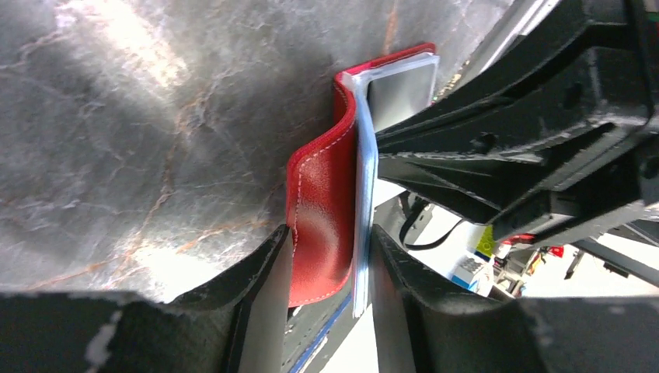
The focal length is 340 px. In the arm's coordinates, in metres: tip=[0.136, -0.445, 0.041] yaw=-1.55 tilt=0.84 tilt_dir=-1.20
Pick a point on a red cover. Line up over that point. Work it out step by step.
Red cover: pixel (321, 170)
Going straight down, the gripper lands at: (330, 229)
Offset right in the image ≈ -0.008 m
Offset up in the image ≈ 0.036 m
Image right, in the arm's axes = (cos(yaw), sin(yaw)) = (cos(-1.55), sin(-1.55)) = (0.021, -1.000)
Image up, in the arm's axes = (-sin(yaw), cos(yaw)) = (1.000, 0.021)
Move = offset right · image right + offset up · image up = -0.008 · (0.021, -1.000) + 0.036 · (1.000, 0.021) = (0.036, 0.009) m
Target = tip + move = (0.136, -0.445) + (0.036, 0.009) = (0.172, -0.436) m
Distance to move = √(0.036² + 0.009²) = 0.037 m
Lined up before moving (within 0.02 m)? 0.037 ≥ 0.02, so no
